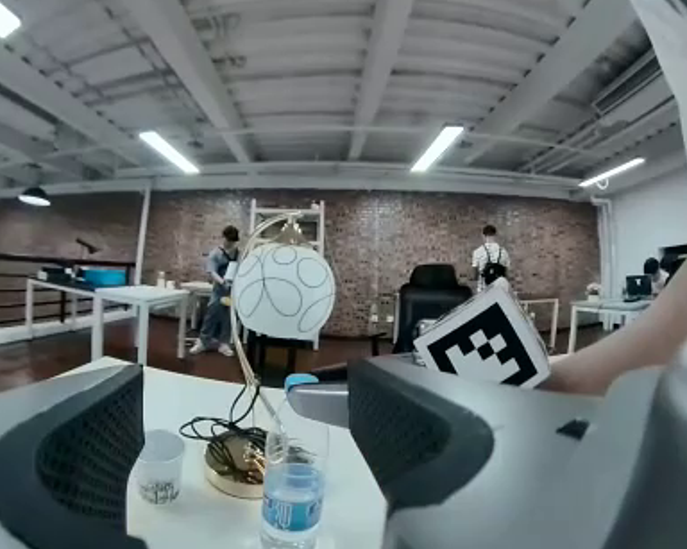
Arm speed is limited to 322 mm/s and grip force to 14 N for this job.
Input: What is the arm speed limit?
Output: 322 mm/s
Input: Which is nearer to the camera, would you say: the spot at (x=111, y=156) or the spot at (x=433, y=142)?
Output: spot at (x=433, y=142)
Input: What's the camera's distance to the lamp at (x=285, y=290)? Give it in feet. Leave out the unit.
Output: 0.9
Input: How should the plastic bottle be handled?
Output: Grip it gently and keep it upright.
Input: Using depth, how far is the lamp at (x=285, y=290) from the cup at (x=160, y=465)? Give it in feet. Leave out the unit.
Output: 0.9
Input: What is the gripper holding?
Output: The gripper's jaws look open and don't appear to be holding anything.
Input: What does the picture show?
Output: A gripper faces a white table with a lamp, a cup and a plastic bottle, in a large room with a brick wall and people in the background.
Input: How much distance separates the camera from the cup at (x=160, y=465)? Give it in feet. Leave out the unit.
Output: 0.8
